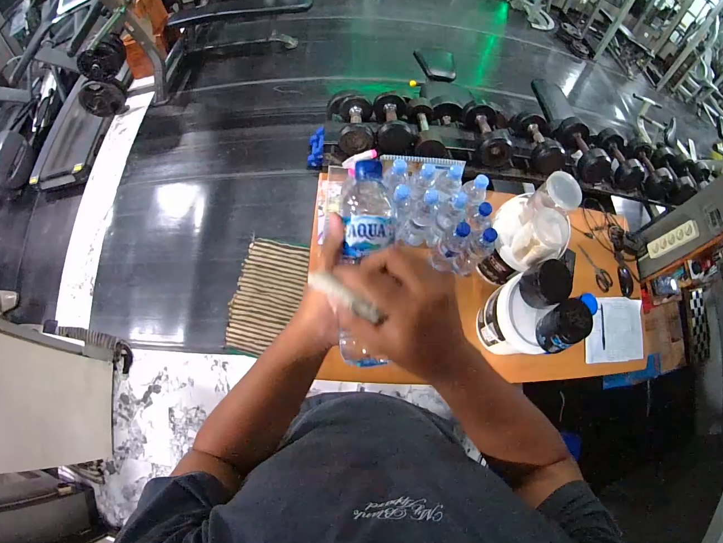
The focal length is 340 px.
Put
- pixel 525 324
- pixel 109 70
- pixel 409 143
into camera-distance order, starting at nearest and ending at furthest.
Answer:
pixel 525 324 → pixel 409 143 → pixel 109 70

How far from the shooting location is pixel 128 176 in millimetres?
1967

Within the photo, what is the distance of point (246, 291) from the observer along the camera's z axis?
1.74m

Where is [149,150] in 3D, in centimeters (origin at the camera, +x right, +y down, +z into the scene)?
(-157.6, -90.1, 208.4)

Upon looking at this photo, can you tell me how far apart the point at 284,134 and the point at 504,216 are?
1.83 meters

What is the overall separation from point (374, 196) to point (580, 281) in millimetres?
983

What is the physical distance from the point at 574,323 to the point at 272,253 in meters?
1.54

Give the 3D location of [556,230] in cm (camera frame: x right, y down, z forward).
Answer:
(49.2, -10.4, 76.2)

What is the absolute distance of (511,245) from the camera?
0.76 m

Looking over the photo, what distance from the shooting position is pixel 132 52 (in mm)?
1922

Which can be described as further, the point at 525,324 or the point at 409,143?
the point at 409,143

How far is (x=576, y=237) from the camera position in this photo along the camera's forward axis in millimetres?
1045

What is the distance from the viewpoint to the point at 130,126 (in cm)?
214.7

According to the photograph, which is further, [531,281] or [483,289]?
[483,289]

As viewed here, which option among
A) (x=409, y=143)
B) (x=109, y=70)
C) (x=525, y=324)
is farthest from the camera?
(x=109, y=70)

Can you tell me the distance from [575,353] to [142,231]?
2.31 meters

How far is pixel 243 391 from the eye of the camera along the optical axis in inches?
14.62

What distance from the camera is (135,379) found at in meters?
1.52

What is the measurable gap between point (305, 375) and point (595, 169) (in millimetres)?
1254

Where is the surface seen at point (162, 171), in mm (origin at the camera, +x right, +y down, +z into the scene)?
(-1358, -687, 1995)

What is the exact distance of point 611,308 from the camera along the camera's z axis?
980 mm

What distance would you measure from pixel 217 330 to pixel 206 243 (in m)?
0.54
